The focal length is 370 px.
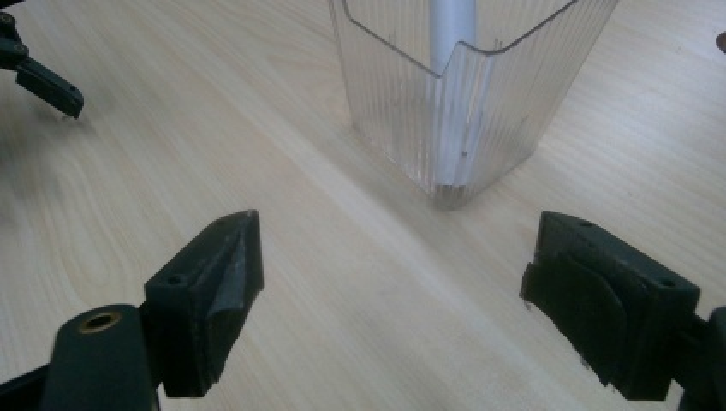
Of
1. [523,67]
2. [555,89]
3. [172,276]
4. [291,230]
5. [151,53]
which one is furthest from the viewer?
[151,53]

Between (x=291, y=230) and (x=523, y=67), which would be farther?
(x=291, y=230)

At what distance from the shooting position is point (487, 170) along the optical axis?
0.200 meters

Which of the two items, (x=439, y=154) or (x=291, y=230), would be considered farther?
(x=291, y=230)

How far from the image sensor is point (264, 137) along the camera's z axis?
25.9 centimetres

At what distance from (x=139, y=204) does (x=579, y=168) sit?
276 millimetres

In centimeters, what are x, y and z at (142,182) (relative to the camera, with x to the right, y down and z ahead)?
(-14.5, -1.5, 24.5)

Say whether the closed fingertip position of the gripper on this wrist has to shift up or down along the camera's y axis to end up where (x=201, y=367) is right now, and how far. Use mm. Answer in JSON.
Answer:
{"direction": "down", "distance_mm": 23}

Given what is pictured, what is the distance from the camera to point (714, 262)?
190 mm

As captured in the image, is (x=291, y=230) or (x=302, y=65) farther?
(x=302, y=65)

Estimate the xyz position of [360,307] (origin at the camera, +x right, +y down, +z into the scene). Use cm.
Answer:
(-0.1, 5.2, 18.9)

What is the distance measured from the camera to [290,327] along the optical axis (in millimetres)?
185

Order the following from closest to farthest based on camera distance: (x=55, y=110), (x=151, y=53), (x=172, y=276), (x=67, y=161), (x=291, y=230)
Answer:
(x=172, y=276)
(x=291, y=230)
(x=67, y=161)
(x=55, y=110)
(x=151, y=53)

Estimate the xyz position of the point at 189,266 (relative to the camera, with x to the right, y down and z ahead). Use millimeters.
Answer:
(-32, 11, 69)

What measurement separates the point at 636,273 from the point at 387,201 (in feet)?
0.526

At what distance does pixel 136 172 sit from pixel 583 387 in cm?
28.4

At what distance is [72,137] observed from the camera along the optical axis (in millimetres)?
274

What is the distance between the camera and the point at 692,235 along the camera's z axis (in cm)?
19.9

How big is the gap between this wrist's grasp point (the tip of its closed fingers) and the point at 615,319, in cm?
6.0

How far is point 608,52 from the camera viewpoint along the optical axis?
0.289 metres

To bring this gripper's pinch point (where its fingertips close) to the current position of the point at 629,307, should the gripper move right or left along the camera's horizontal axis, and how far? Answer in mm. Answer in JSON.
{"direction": "right", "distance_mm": 40}

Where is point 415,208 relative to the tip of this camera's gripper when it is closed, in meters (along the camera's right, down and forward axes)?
(0.022, -0.005, 0.107)

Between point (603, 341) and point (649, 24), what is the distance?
1.147 feet

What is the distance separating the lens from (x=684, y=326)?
6.5 centimetres

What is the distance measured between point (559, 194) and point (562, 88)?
6.3cm

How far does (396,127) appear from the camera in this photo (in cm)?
20.5

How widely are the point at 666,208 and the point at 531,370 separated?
0.418 feet
